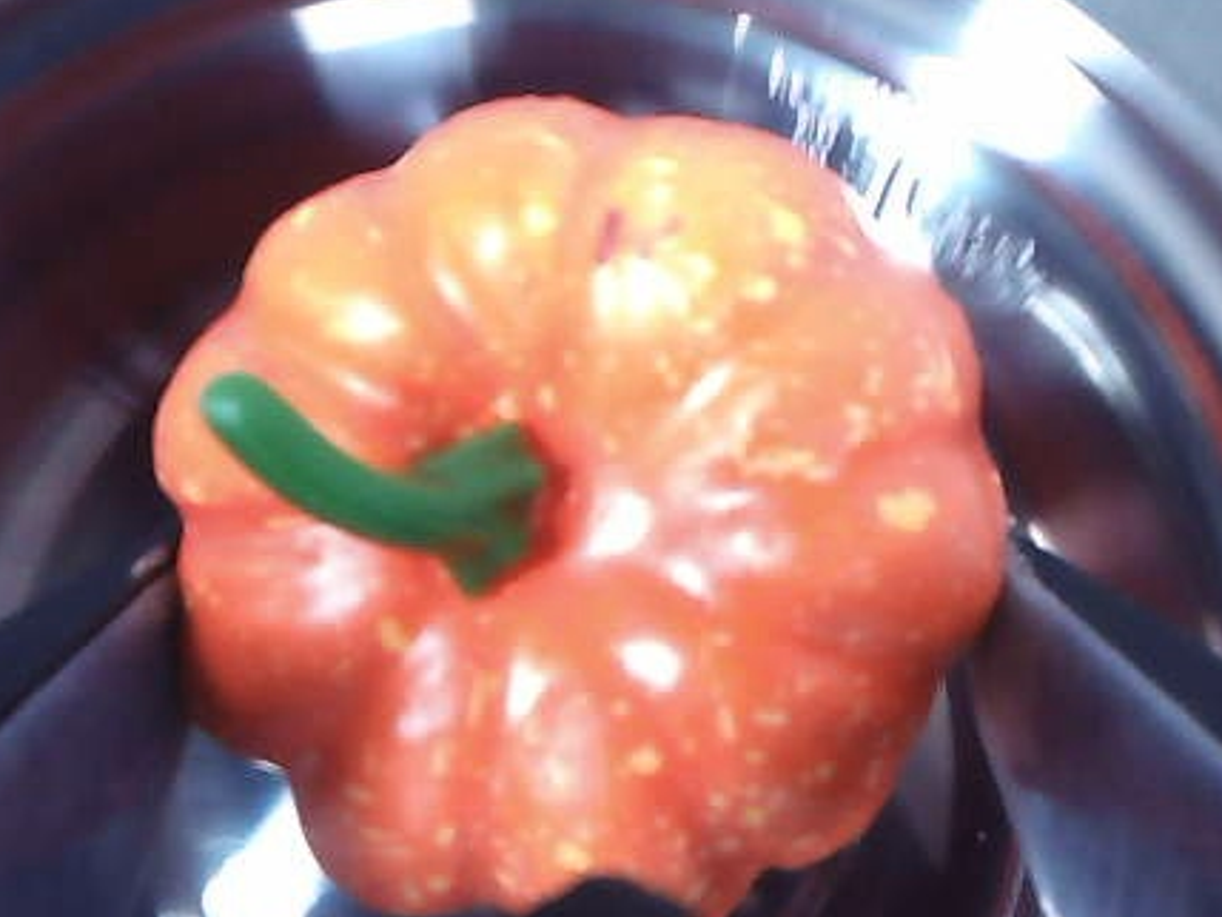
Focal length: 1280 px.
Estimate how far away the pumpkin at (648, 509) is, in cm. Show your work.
Physical size ≈ 6.8 cm
Edges: (170, 497), (1007, 519)
Size in pixels = √((1007 − 170)² + (519 − 497)²) = 837 px
Distance from the camera = focal length × physical size ÷ size in pixels = 1280 × 6.8 ÷ 837 = 10.4 cm
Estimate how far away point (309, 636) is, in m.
0.097
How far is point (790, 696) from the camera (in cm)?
9.3
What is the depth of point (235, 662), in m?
0.100
